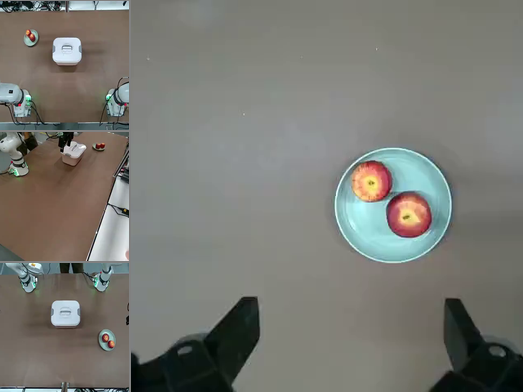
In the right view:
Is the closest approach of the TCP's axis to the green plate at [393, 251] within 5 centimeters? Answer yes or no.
No.
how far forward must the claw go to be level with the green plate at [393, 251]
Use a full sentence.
The along-axis distance from the fingertips to the green plate at [393, 251] works out to 0.397 meters.
